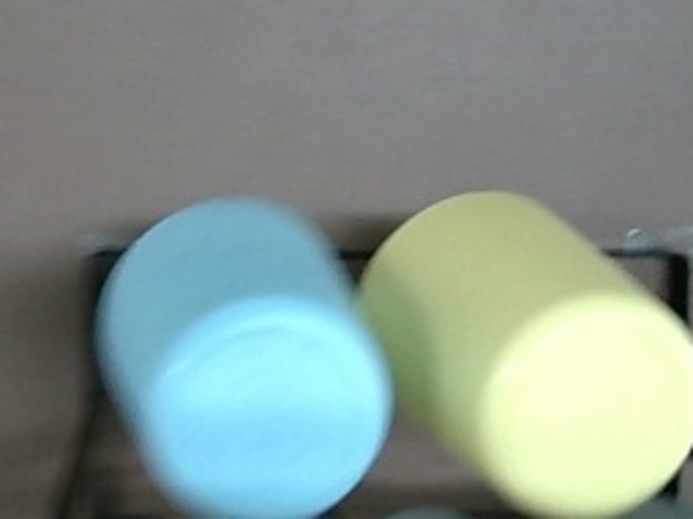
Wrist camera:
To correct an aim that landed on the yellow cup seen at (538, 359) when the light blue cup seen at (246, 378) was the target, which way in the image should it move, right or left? Left
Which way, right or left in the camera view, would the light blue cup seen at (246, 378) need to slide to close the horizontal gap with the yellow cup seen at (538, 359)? Right
